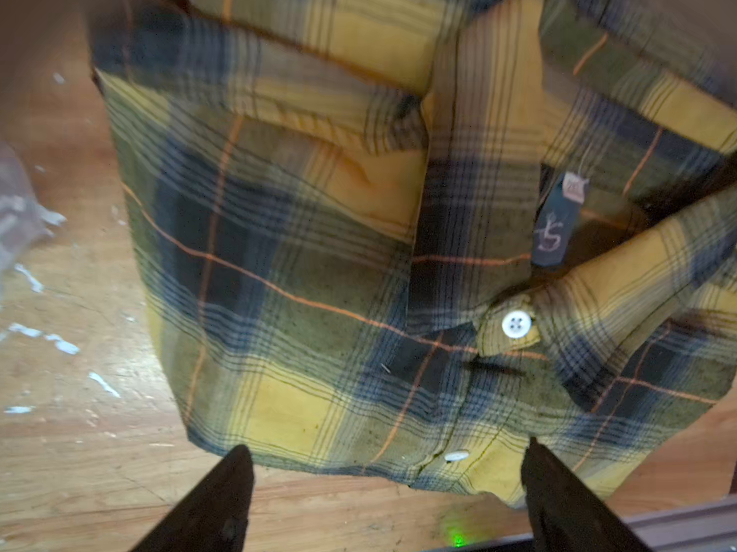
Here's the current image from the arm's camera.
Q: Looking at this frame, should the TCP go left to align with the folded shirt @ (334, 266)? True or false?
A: true
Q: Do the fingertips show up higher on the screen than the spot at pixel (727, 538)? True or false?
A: True.
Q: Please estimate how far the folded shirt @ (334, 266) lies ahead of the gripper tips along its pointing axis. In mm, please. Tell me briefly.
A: Roughly 64 millimetres ahead of the tips.
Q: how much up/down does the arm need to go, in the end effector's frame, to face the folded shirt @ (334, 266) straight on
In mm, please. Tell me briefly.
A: Go 29 millimetres up.
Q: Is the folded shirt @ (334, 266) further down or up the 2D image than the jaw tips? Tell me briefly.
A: In the 2D image, the folded shirt @ (334, 266) appears further up.
